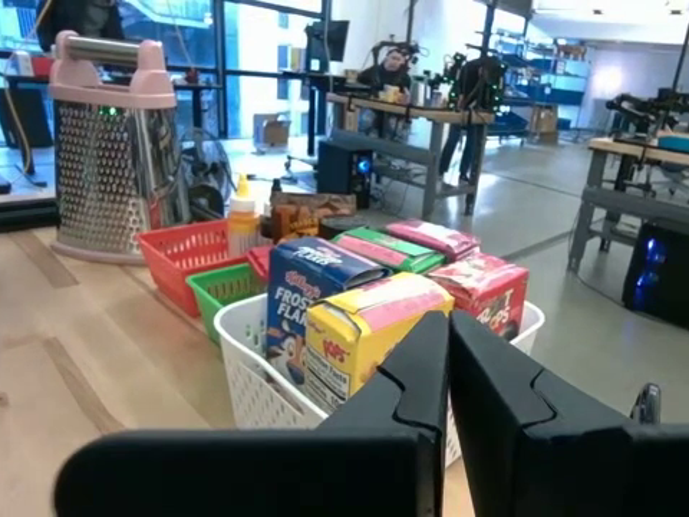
1. If a hook dragged the grater horizontally until it reached the nearer side edge of the picture, would it move right or left?
left
2. Suppose you stand behind the camera facing the same way. Which shoulder, right or left, is the grater farther from?
right
3. If the wrist turned the camera toward the red basket seen at (187, 250), would it be turning left or right?
left
